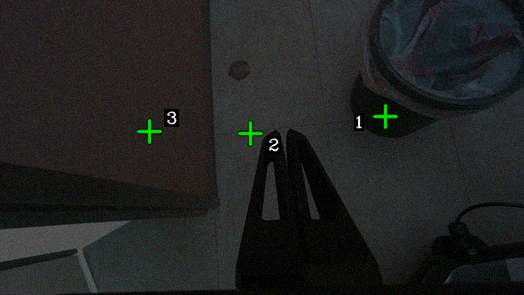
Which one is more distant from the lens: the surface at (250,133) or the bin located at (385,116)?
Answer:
surface at (250,133)
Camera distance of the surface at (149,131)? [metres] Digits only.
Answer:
0.373
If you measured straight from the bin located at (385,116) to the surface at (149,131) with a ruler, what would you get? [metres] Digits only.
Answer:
0.468
